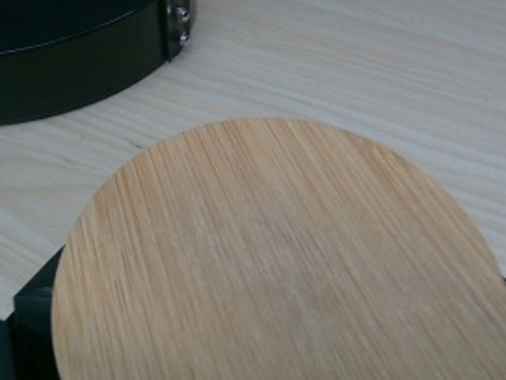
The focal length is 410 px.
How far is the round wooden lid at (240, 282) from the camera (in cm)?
7.0
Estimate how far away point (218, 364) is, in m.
0.062
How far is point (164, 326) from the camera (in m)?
0.065
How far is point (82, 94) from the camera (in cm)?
21.9
